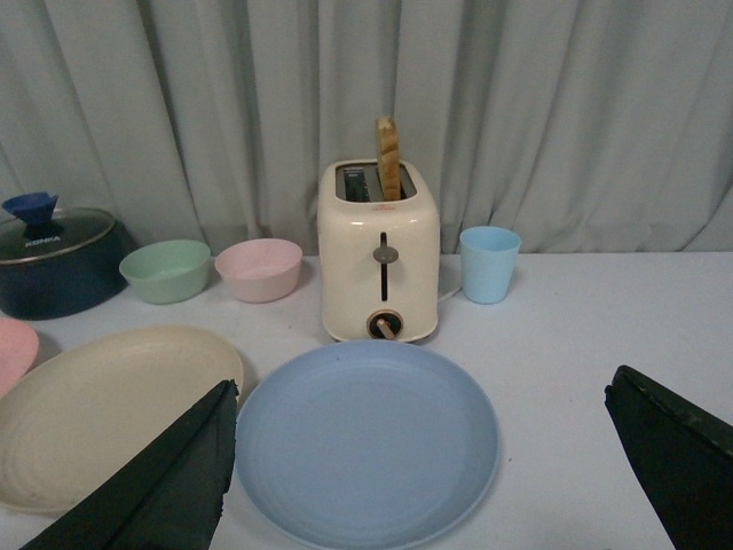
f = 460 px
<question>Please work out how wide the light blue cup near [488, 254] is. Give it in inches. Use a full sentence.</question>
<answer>To fit around the light blue cup near [488, 254], the fingers should spread 2.6 inches.</answer>
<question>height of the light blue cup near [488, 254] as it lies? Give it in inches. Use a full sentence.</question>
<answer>As it sits, the light blue cup near [488, 254] is 3.3 inches tall.</answer>
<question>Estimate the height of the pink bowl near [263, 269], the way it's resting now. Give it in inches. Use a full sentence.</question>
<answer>In this pose, the height of the pink bowl near [263, 269] is 1.8 inches.</answer>
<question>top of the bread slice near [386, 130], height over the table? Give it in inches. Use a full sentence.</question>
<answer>Measured up from the table, the highest point of the bread slice near [386, 130] is at 9.1 inches.</answer>
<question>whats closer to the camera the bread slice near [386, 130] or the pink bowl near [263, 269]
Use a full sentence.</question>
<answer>From the camera's viewpoint, the closer of the bread slice near [386, 130] and the pink bowl near [263, 269] is the bread slice.</answer>
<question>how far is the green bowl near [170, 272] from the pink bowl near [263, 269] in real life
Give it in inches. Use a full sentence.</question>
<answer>The real-world distance between the pink bowl near [263, 269] and the green bowl near [170, 272] is approximately 5.6 inches.</answer>
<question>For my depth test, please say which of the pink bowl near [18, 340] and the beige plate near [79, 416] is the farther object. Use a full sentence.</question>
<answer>Of the pink bowl near [18, 340] and the beige plate near [79, 416], the one farther from the camera is the pink bowl.</answer>
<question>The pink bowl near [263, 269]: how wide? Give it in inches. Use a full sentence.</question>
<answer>The physical width of the pink bowl near [263, 269] comes out to 4.4 inches.</answer>
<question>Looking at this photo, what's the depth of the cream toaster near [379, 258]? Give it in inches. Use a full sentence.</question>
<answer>The depth of the cream toaster near [379, 258] is 17.3 inches.</answer>
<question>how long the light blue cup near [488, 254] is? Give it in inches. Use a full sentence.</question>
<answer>The overall length of the light blue cup near [488, 254] works out to 4.1 inches.</answer>
